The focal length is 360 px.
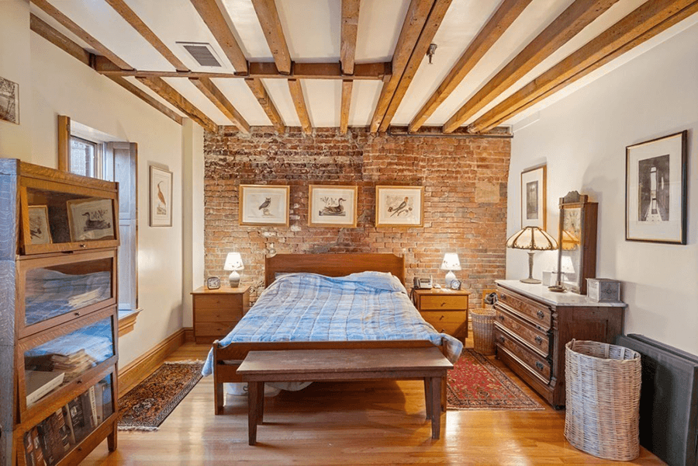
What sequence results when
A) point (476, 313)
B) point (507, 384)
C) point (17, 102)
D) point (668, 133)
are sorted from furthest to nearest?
point (476, 313) > point (507, 384) > point (668, 133) > point (17, 102)

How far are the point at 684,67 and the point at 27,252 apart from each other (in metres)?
3.74

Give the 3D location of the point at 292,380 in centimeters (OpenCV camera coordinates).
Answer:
(-37, 96, 233)

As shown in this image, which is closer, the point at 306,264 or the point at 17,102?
the point at 17,102

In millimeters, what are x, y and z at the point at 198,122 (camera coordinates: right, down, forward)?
(-1715, -1257, 4082)

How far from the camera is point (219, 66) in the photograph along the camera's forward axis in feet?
8.50

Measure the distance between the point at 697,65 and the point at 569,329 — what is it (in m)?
1.85

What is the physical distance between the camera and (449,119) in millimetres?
4199

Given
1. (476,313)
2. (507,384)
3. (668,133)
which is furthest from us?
(476,313)

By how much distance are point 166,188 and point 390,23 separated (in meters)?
2.94

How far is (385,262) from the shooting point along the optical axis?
14.7 feet

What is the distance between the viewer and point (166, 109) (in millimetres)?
3900

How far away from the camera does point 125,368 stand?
10.3 ft

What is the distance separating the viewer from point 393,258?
4.49m

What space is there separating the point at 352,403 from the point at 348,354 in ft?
1.84

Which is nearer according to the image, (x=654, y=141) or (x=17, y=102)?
(x=17, y=102)

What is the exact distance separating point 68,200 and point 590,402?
3.27m

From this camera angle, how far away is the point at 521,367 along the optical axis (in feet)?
10.6

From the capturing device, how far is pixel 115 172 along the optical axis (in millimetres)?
3232

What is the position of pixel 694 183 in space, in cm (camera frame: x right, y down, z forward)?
(209, -30, 217)

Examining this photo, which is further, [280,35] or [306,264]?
[306,264]

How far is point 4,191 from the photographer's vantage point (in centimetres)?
154

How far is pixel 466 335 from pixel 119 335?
11.6ft
